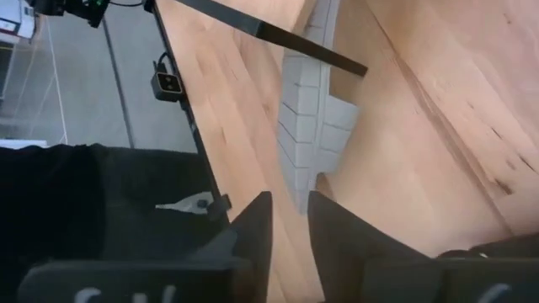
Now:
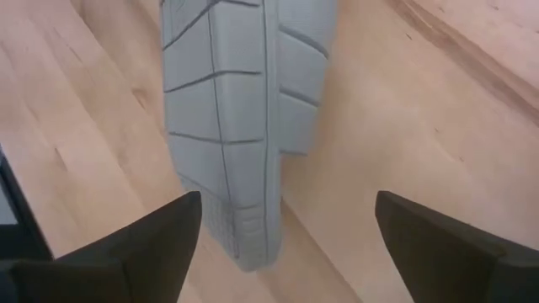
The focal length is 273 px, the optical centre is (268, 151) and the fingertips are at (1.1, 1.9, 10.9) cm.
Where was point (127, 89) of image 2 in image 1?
[259, 103]
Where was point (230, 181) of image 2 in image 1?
[297, 180]
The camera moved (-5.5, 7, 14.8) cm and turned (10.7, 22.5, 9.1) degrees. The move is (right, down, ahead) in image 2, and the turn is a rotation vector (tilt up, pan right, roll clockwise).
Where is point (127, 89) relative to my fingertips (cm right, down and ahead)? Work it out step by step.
Same point in image 1: (259, 103)
Lens distortion: small
Corrected for the turn = (259, 103) rotated by (-10.7, -22.5, -9.1) degrees = (141, 164)
Parallax in y = 164 − 89 = 75 px
Pixels from centre = 164 − 151 = 13 px
Depth = (focal length × move down − pixels from centre × move ahead) ÷ parallax = (273 × 7 − 13 × 14.8) ÷ 75 = (1911 − 192.4) ÷ 75 = 1718.6 ÷ 75 = 22.9 cm
Right of the camera = (x − centre x) × depth ÷ focal length = (127 − 268) × 22.9 ÷ 273 = -11.8 cm
Down from the camera = (y − centre y) × depth ÷ focal length = (89 − 151) × 22.9 ÷ 273 = -5.2 cm
Offset = (right, down, depth) − fingertips = (-11.8, -5.2, 22.9) − (1.1, 1.9, 10.9) = (-12.9, -7.1, 12.0) cm
Between the fingers? no
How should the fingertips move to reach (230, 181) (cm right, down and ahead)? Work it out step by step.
Same point in image 1: (297, 180)
Lens distortion: small
Corrected for the turn = (297, 180) rotated by (-10.7, -22.5, -9.1) degrees = (196, 239)
Parallax in y = 239 − 181 = 58 px
Pixels from centre = 239 − 151 = 88 px
Depth = (focal length × move down − pixels from centre × move ahead) ÷ parallax = (273 × 7 − 88 × 14.8) ÷ 58 = (1911 − 1302.4) ÷ 58 = 608.6 ÷ 58 = 10.5 cm
Right of the camera = (x − centre x) × depth ÷ focal length = (230 − 268) × 10.5 ÷ 273 = -1.5 cm
Down from the camera = (y − centre y) × depth ÷ focal length = (181 − 151) × 10.5 ÷ 273 = 1.2 cm
Offset = (right, down, depth) − fingertips = (-1.5, 1.2, 10.5) − (1.1, 1.9, 10.9) = (-2.6, -0.7, -0.4) cm
Between the fingers? maybe
